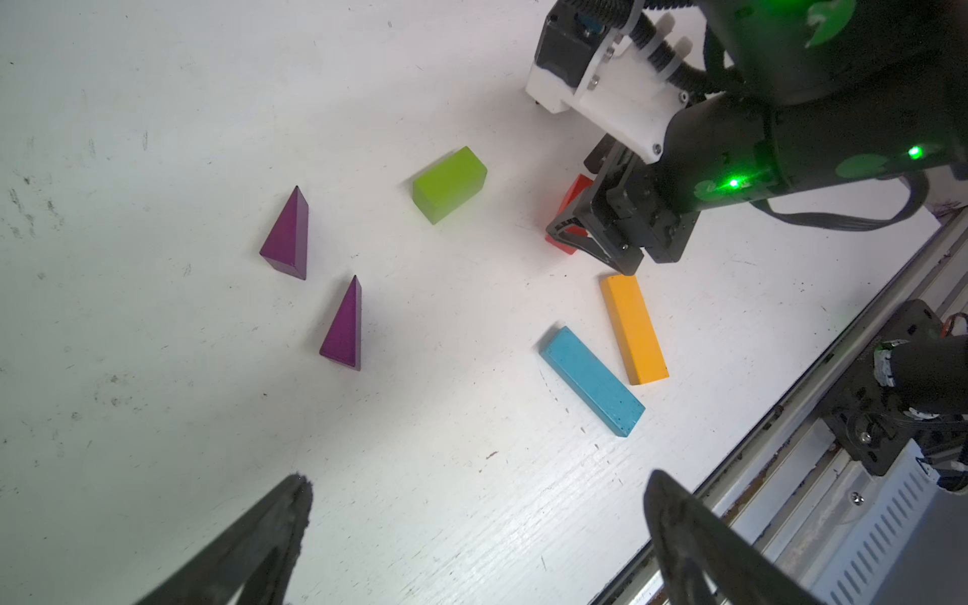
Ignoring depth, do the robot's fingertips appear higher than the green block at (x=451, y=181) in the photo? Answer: No.
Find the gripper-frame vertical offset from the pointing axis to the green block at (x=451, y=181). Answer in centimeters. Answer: Move the gripper 4.1 cm up.
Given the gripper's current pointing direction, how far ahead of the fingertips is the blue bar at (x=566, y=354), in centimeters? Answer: That'd be 16.5 cm.
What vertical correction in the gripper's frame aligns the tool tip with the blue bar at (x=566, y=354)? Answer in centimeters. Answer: Move the gripper 7.5 cm down.
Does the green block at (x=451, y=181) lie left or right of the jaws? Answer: Left!
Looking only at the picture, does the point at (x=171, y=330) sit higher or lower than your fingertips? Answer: The point at (x=171, y=330) is higher in the picture.
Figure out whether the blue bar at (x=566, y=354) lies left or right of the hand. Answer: My answer: right.
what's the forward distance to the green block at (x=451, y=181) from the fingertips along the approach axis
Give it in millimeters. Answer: 234 mm more.
